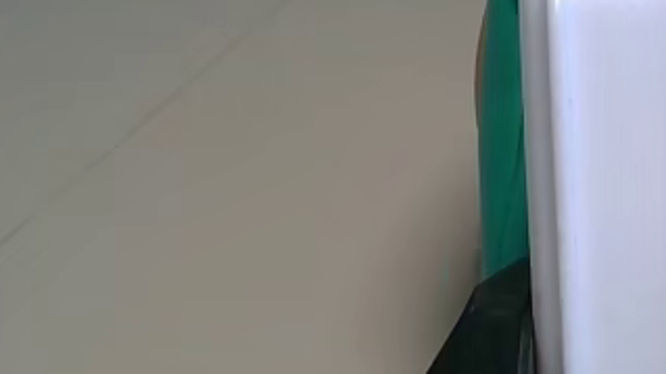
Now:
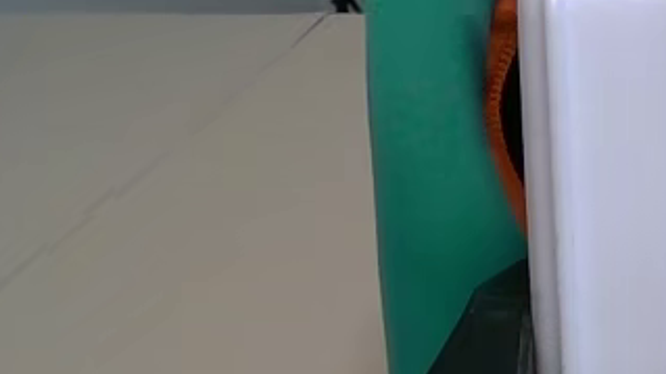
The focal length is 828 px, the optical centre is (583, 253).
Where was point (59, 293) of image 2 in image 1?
[140, 178]
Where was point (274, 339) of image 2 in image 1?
[323, 227]
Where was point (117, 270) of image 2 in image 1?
[187, 163]
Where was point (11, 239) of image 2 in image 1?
[90, 129]
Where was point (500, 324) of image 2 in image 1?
on the gripper
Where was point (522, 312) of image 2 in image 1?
on the gripper
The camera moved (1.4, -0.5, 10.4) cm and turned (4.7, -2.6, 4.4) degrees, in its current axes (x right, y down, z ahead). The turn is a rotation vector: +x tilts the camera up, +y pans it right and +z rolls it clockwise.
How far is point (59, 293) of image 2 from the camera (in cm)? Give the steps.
Match in image 1: (140, 178)
Lens distortion: small
Corrected for the turn = (140, 178) rotated by (-4.7, 2.6, -4.4) degrees = (186, 279)
Parallax in x = 186 − 59 = 127 px
Pixels from centre = 186 − 583 = -397 px
Depth = (focal length × move right − pixels from centre × move ahead) / parallax = (828 × 1.4 − (-397) × 10.4) / 127 = (1159.2 − (-4128.8)) / 127 = 5288 / 127 = 41.6 cm
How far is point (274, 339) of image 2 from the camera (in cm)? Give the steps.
Match in image 1: (323, 227)
Lens distortion: small
Corrected for the turn = (323, 227) rotated by (-4.7, 2.6, -4.4) degrees = (365, 313)
Parallax in x = 365 − 274 = 91 px
Pixels from centre = 365 − 583 = -218 px
Depth = (focal length × move right − pixels from centre × move ahead) / parallax = (828 × 1.4 − (-218) × 10.4) / 91 = (1159.2 − (-2267.2)) / 91 = 3426.4 / 91 = 37.7 cm
